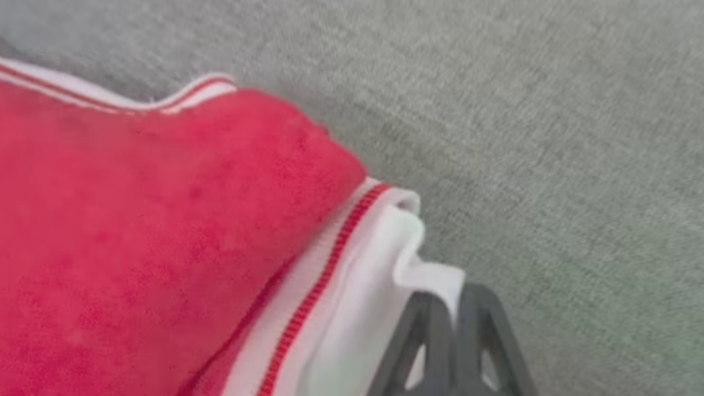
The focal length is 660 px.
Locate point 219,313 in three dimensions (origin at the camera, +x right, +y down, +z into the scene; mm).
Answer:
(-23, 20, 122)

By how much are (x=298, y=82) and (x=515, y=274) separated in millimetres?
75

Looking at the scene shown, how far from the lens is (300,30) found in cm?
18.5

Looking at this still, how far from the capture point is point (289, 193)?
0.128m

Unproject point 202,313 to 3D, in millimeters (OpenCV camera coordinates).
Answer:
(-25, 20, 121)

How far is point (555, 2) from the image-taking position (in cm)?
19.3

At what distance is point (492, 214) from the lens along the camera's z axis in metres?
0.163

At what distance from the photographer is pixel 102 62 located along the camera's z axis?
18.0 centimetres

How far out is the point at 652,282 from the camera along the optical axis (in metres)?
0.156

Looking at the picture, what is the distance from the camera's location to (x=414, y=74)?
0.180 metres

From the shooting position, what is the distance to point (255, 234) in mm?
124

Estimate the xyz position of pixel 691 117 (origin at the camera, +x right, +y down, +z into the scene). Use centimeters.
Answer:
(9.5, -2.2, 17.6)

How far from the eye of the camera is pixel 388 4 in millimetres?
190
